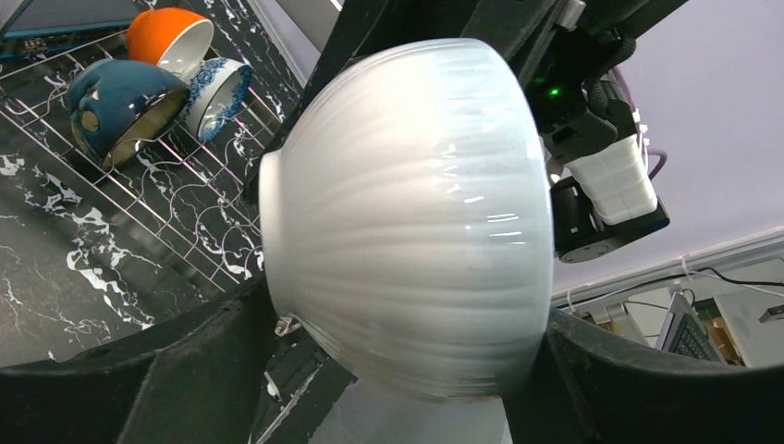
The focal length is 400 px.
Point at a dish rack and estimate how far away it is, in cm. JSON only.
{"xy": [170, 198], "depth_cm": 51.2}
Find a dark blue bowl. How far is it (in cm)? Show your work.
Pixel: (128, 96)
Opposite edges: (77, 141), (161, 68)
Size in the image = √((161 − 77)² + (141 − 68)²) = 111 px
Real size ≈ 10.5 cm
Distance from the camera = focal length × real size ÷ size in the image = 400 × 10.5 ÷ 111 = 37.8 cm
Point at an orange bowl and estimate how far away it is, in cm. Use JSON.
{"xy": [170, 32], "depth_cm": 44.3}
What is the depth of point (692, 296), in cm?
71.0
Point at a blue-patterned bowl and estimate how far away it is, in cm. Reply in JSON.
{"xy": [219, 82], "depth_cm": 46.6}
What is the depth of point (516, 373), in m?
0.095
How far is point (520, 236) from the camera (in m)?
0.085
